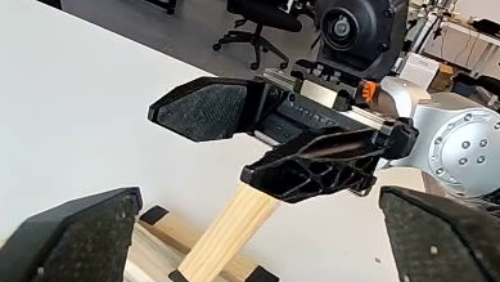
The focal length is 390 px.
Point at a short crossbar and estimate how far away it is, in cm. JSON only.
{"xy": [224, 238], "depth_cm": 25.1}
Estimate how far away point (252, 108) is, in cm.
20.8
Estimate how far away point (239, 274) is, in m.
0.322
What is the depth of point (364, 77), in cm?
20.3
